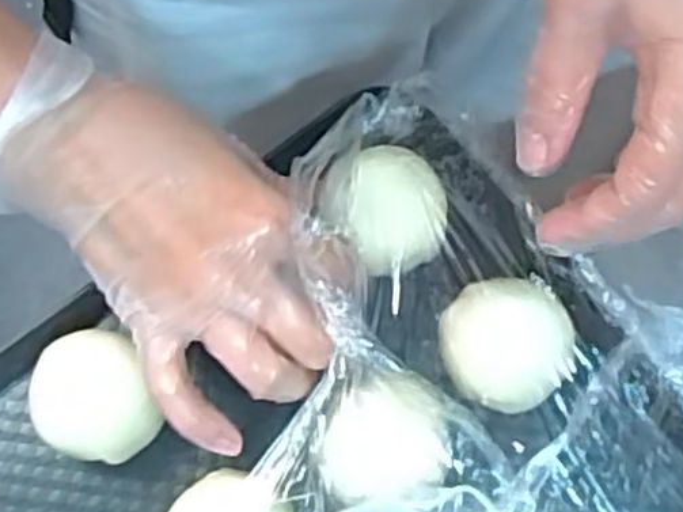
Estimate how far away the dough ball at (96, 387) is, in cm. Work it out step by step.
Edge pixels: (99, 327), (99, 462)
Real size ≈ 5.2 cm
Size in the image = 462 - 327 = 135 px
Focal length ≈ 960 px
Depth = focal length · real size / size in the image = 960 · 5.2 / 135 = 37.0 cm
